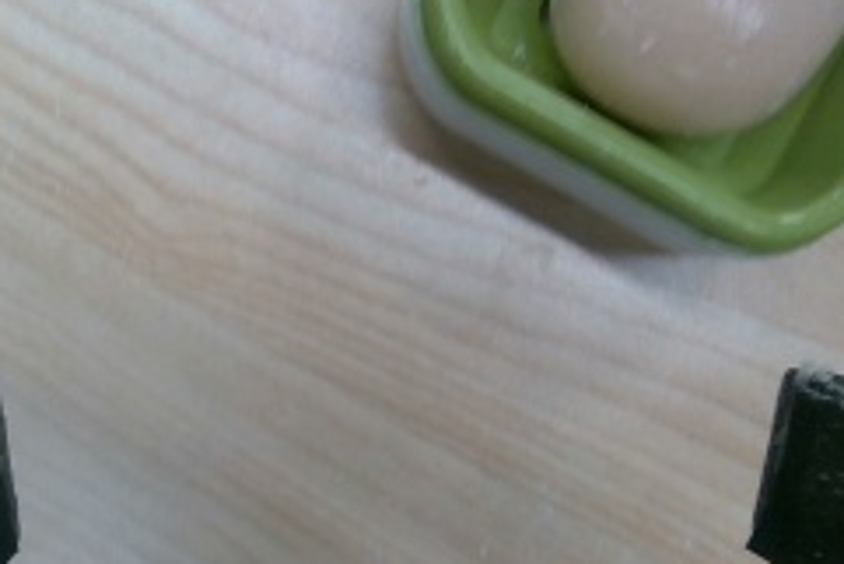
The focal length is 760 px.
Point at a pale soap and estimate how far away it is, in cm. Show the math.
Position in the image: (695, 22)
Edges: (558, 43), (835, 43)
Apparent size = 835 - 558 = 277 px
Physical size ≈ 4.9 cm
Depth = focal length × physical size / apparent size = 760 × 4.9 / 277 = 13.4 cm
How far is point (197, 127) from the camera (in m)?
0.164
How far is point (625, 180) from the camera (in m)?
0.136
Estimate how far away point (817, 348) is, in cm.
17.6
